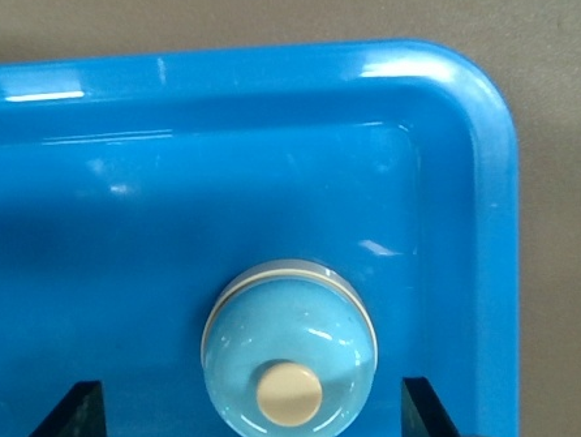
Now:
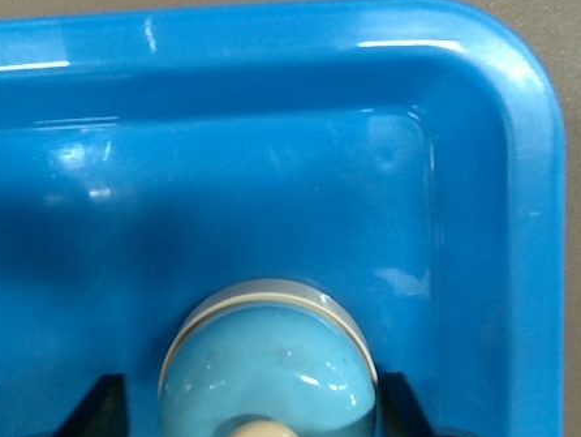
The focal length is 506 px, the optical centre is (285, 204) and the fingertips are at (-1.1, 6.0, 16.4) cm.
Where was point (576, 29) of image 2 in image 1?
[531, 52]
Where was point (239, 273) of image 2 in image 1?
[262, 254]
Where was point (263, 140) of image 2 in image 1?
[277, 148]
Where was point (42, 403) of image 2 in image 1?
[104, 363]
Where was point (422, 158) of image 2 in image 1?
[411, 161]
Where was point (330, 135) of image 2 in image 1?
[335, 143]
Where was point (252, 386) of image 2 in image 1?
[279, 339]
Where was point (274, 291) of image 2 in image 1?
[291, 268]
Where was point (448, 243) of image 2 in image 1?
[431, 227]
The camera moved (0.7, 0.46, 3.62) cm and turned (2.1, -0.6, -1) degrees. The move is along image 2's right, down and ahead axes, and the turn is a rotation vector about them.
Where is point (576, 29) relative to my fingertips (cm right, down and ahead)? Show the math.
Match in image 1: (531, 52)
Lens distortion: small
Corrected for the turn = (531, 52) rotated by (-2.1, 0.6, 1) degrees = (538, 76)
Disparity in y = 76 − 29 = 47 px
Pixels from centre = 76 − 204 = -128 px
Depth = (focal length × move down − pixels from centre × move ahead) / disparity = (506 × 0.46 − (-128) × 3.62) / 47 = (232.76 − (-463.36)) / 47 = 696.12 / 47 = 14.8 cm
Right of the camera = (x − centre x) × depth / focal length = (576 − 285) × 14.8 / 506 = 8.5 cm
Down from the camera = (y − centre y) × depth / focal length = (29 − 204) × 14.8 / 506 = -5.1 cm
Offset = (right, down, depth) − fingertips = (8.5, -5.1, 14.8) − (-1.1, 6.0, 16.4) = (9.6, -11.1, -1.6) cm
Between the fingers? no
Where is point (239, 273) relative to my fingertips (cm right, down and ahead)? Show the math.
Match in image 1: (262, 254)
Lens distortion: small
Corrected for the turn = (262, 254) rotated by (-2.1, 0.6, 1) degrees = (266, 272)
Disparity in x = 266 − 239 = 27 px
Pixels from centre = 266 − 285 = -19 px
Depth = (focal length × move right − pixels from centre × move ahead) / disparity = (506 × 0.7 − (-19) × 3.62) / 27 = (354.2 − (-68.78)) / 27 = 422.98 / 27 = 15.7 cm
Right of the camera = (x − centre x) × depth / focal length = (239 − 285) × 15.7 / 506 = -1.4 cm
Down from the camera = (y − centre y) × depth / focal length = (273 − 204) × 15.7 / 506 = 2.1 cm
Offset = (right, down, depth) − fingertips = (-1.4, 2.1, 15.7) − (-1.1, 6.0, 16.4) = (-0.3, -3.9, -0.7) cm
Between the fingers? no
